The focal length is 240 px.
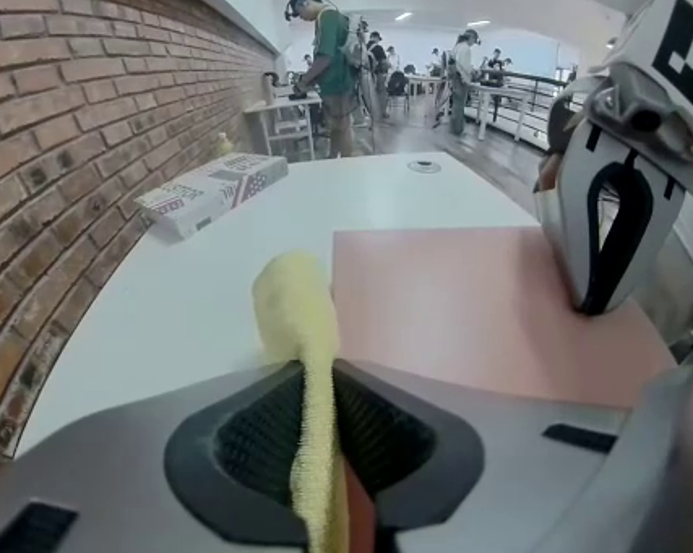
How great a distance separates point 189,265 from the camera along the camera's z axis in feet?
0.847

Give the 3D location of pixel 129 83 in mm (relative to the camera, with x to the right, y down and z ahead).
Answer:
(-587, -518, 383)

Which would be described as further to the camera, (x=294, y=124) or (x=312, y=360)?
(x=294, y=124)

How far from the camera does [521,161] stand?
8.725 feet

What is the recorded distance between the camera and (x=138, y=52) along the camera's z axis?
38.2 cm

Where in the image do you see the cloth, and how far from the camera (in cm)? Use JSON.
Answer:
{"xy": [296, 321], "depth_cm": 12.1}

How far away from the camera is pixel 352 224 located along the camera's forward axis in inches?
12.28

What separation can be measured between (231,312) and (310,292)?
0.123 meters

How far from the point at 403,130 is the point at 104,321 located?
423.0 cm

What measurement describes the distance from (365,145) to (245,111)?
1.502m

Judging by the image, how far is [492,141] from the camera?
317.1 cm

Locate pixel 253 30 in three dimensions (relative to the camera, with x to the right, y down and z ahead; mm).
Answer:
(-740, -2113, 1375)

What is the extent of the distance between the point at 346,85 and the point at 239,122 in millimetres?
901

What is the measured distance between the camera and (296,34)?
2856 mm

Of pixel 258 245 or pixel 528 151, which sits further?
pixel 528 151

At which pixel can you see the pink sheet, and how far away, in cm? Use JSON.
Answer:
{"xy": [481, 304], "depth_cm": 14.9}

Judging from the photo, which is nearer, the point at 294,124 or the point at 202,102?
the point at 202,102

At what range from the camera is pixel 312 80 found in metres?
1.449

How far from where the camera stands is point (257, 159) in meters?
0.428
